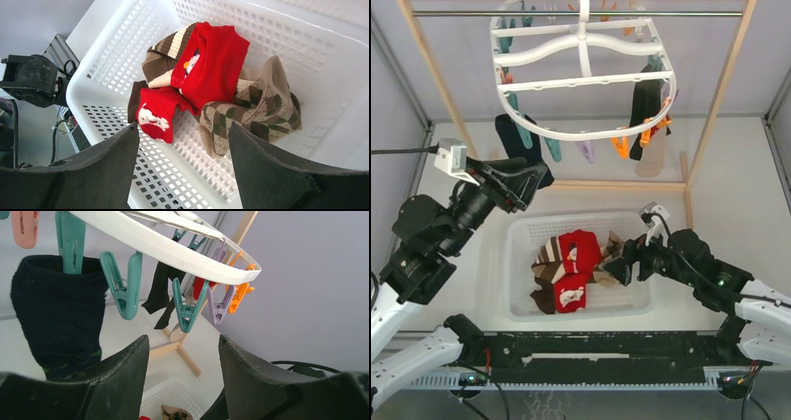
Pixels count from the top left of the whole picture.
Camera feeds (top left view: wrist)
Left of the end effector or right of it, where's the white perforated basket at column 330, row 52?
Right.

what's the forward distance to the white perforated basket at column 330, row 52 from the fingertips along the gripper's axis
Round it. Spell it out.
Seven centimetres.

